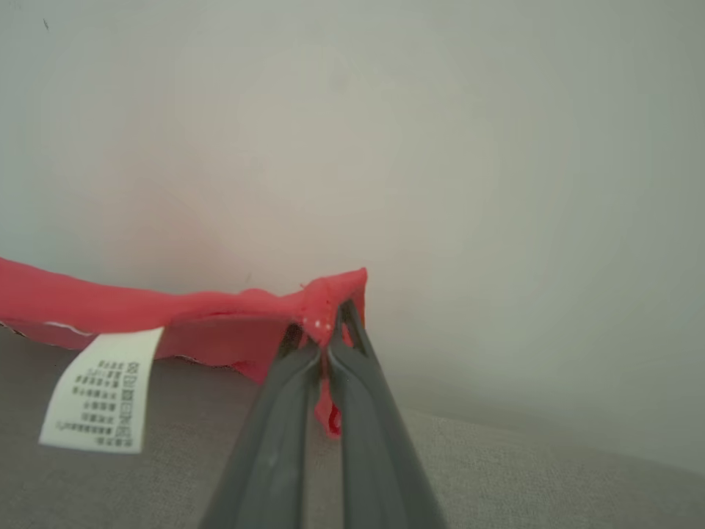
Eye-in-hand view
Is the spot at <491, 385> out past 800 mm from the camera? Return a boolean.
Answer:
False
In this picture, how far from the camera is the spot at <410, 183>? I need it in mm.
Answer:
I'd estimate 330 mm.
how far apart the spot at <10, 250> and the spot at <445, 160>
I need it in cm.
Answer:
approx 59.2 cm
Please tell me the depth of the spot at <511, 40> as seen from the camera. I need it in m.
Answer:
0.272 m, roughly.
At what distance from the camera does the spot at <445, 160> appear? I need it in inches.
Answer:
The depth is 12.4 in.
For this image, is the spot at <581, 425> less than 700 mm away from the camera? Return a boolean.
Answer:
True
